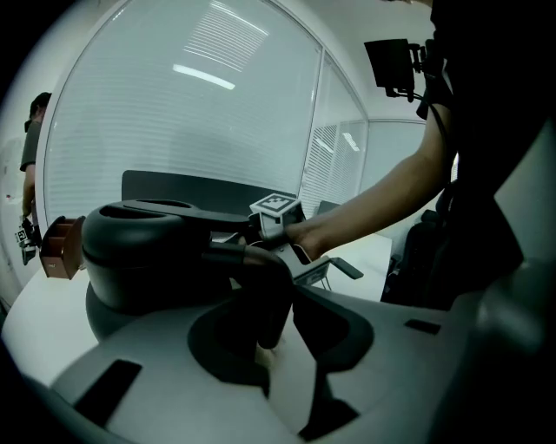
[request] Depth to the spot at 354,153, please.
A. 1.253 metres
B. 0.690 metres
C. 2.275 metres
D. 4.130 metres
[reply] A
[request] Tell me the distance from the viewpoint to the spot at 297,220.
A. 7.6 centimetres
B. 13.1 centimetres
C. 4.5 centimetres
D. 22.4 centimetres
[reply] D
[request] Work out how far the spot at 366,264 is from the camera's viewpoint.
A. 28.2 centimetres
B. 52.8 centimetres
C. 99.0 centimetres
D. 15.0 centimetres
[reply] B
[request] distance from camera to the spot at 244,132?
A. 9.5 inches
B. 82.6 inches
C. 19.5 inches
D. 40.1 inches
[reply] C
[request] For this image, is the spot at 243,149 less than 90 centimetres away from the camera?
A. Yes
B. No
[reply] A
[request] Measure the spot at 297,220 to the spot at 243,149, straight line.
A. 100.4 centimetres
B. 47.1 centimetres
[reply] B
